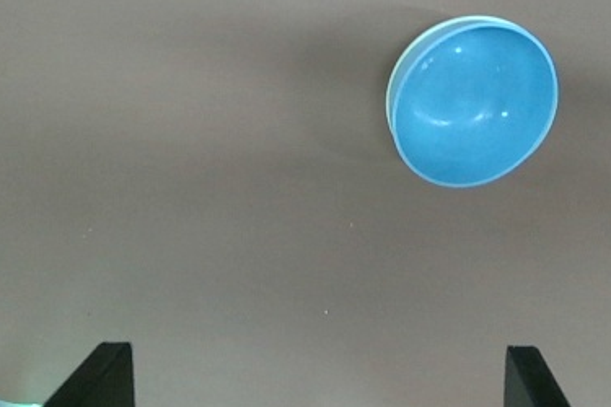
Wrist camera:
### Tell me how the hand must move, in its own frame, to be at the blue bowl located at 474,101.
10.5 centimetres right; 4.6 centimetres up; 37.7 centimetres forward

